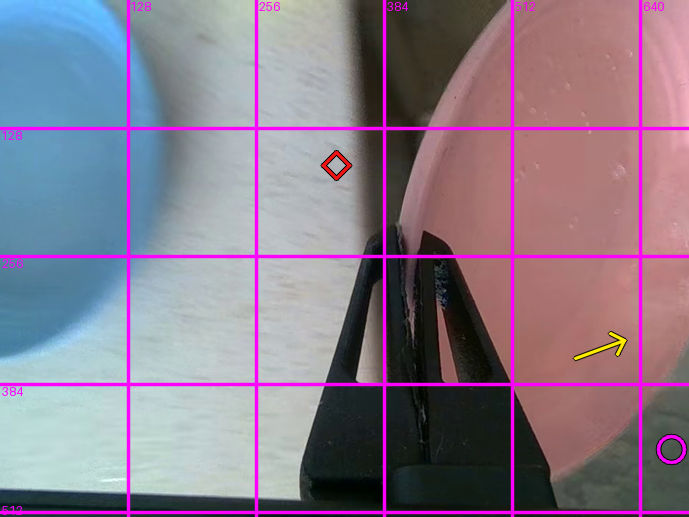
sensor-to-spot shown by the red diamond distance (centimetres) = 22.8
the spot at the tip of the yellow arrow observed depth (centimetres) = 20.9
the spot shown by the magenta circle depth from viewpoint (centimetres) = 37.6
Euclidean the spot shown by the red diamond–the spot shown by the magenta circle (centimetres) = 37.5
